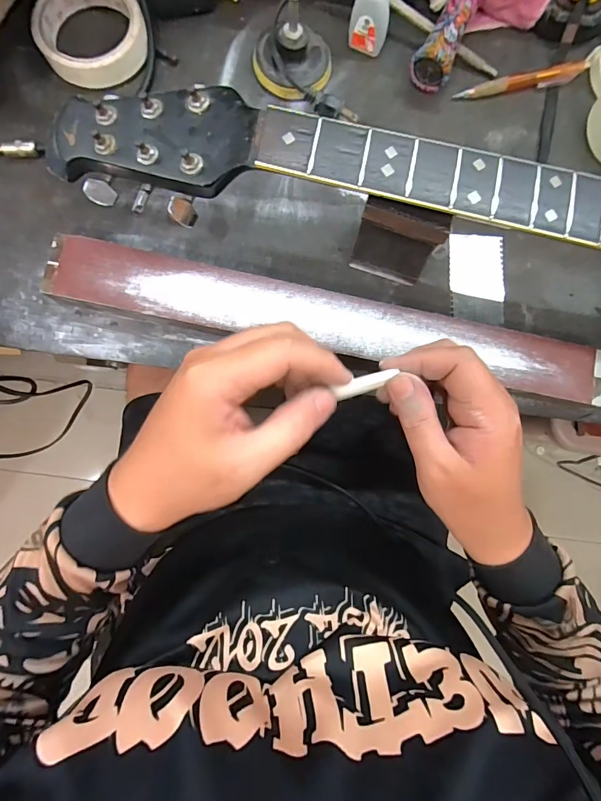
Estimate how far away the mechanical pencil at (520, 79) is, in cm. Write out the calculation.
Edge pixels: (452, 98), (587, 68)
Physical size across the view ≈ 13.6 cm
Size in pixels = √((587 - 452)² + (98 - 68)²) = 138 px
Focal length ≈ 400 px
Distance from the camera = focal length × physical size / size in pixels = 400 × 13.6 / 138 = 39.4 cm
